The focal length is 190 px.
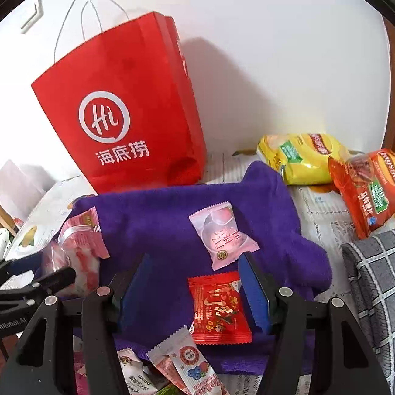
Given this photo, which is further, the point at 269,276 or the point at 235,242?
the point at 235,242

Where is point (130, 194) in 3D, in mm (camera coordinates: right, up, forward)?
(-100, 5, 271)

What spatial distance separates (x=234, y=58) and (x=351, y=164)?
0.250m

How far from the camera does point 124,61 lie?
0.539ft

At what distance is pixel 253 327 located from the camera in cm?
12.2

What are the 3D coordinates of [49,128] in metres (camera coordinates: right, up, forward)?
(-0.392, 0.193, 0.359)

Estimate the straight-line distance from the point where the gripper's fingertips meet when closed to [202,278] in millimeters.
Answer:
60

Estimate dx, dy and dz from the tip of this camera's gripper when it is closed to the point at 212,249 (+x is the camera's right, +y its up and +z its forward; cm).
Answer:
(1.7, -1.4, 6.9)

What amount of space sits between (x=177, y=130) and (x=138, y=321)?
0.233 m

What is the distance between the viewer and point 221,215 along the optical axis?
21.7cm

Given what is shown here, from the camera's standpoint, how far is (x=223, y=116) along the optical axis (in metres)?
0.333

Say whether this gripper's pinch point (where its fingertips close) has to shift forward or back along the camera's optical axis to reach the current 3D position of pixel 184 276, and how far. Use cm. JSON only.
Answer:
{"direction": "forward", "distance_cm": 5.9}

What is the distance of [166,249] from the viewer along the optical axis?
218 millimetres

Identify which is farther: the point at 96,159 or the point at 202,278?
the point at 96,159

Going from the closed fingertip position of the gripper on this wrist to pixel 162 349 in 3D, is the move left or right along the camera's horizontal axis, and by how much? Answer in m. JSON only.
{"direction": "left", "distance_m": 0.019}

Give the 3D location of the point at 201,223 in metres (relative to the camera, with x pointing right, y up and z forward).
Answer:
(0.005, -0.030, 0.219)

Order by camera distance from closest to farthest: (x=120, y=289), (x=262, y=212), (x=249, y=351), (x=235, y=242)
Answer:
1. (x=120, y=289)
2. (x=249, y=351)
3. (x=235, y=242)
4. (x=262, y=212)

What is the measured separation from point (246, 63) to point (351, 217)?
0.970ft

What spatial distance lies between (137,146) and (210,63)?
0.639ft

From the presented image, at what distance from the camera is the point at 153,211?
0.866 feet

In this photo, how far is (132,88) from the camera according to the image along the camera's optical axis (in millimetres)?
192

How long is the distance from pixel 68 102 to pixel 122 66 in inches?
4.04

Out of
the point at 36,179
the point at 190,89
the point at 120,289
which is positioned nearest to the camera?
the point at 120,289

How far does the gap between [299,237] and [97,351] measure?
0.174 metres

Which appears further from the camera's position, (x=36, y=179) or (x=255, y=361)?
(x=36, y=179)

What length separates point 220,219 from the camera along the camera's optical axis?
21.4 cm

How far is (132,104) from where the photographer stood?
8.17 inches
